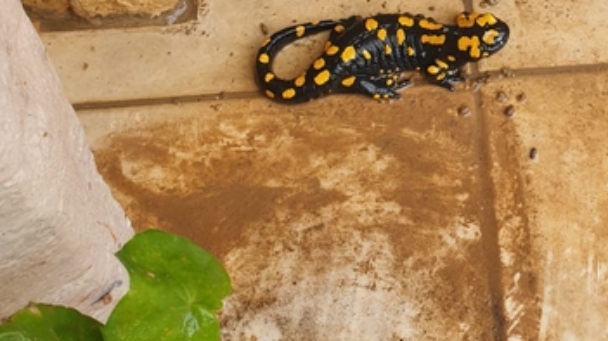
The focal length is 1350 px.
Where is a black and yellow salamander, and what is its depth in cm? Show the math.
Position in the image: (380, 54)
Opposite edges: (257, 73), (510, 33)
Size in pixels = sqrt((510 - 257)^2 + (73 - 33)^2) = 256 px
True size: about 14.6 cm
Depth = focal length * true size / size in pixels = 1350 * 14.6 / 256 = 77.0 cm
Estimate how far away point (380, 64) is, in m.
0.772
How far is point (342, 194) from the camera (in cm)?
73.2
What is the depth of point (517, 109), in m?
0.762
